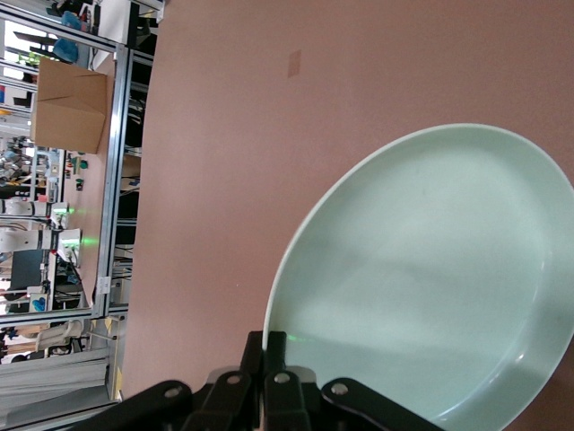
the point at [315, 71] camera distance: 15.0 in.
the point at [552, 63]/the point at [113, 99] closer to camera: The point at [552, 63].
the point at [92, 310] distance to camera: 62.7 in.
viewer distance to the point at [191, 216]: 25.7 in.
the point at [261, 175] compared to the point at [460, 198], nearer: The point at [460, 198].
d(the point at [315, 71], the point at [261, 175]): 5.8 in.
